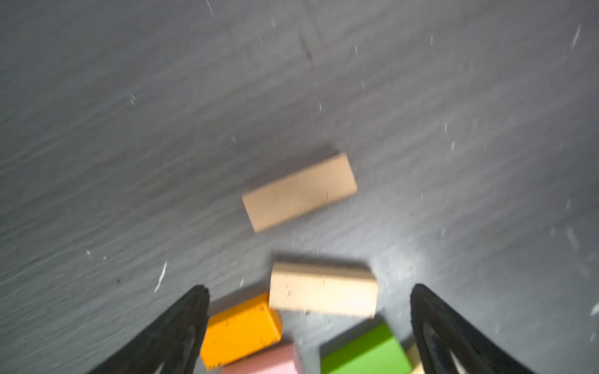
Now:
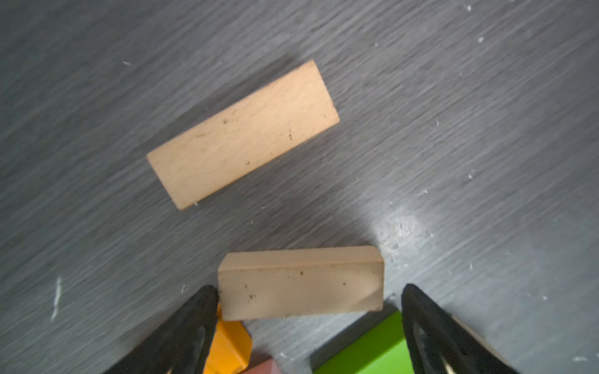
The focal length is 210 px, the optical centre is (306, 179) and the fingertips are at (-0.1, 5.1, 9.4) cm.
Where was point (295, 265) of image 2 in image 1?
[320, 276]
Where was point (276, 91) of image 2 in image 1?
[322, 168]
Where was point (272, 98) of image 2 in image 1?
[319, 172]
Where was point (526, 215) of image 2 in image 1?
[483, 265]
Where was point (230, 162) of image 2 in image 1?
[289, 206]
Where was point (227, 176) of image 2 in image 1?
[286, 214]
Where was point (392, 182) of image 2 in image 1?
[388, 229]
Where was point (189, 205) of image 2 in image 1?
[261, 229]
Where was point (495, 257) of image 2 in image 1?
[460, 293]
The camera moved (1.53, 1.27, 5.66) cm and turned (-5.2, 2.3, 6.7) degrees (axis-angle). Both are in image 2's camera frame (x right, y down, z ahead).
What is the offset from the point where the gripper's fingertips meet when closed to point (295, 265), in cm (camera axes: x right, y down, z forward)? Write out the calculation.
Match in image 1: (320, 276)
Lens distortion: small
With the camera's turn undone = (320, 276) rotated by (5.2, -2.3, -6.7) degrees = (321, 252)
Shift in x = 321 − 295 = 26 px
Pixels from centre = 321 − 306 = 15 px
Depth = (focal length × move right − pixels from centre × move ahead) / shift = (210 × 1.53 − 15 × 5.66) / 26 = (321.3 − 84.9) / 26 = 236.4 / 26 = 9.1 cm
Right of the camera ≈ -0.5 cm
Down from the camera ≈ 3.5 cm
From the fingertips = (right, down, depth) − fingertips = (-0.5, 3.5, 9.1) − (-0.1, 5.1, 9.4) = (-0.4, -1.6, -0.3) cm
Would the fingertips close on that exact spot? maybe
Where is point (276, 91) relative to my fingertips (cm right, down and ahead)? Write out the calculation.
Match in image 1: (322, 168)
Lens distortion: small
With the camera's turn undone = (322, 168) rotated by (5.2, -2.3, -6.7) degrees = (311, 148)
Shift in y = 148 − 91 = 57 px
Pixels from centre = 148 − 179 = -31 px
Depth = (focal length × move down − pixels from centre × move ahead) / shift = (210 × 1.27 − (-31) × 5.66) / 57 = (266.7 − (-175.46)) / 57 = 442.16 / 57 = 7.8 cm
Right of the camera ≈ -1.1 cm
Down from the camera ≈ -3.0 cm
From the fingertips = (right, down, depth) − fingertips = (-1.1, -3.0, 7.8) − (-0.1, 5.1, 9.4) = (-1.0, -8.1, -1.6) cm
Would the fingertips close on that exact spot? no
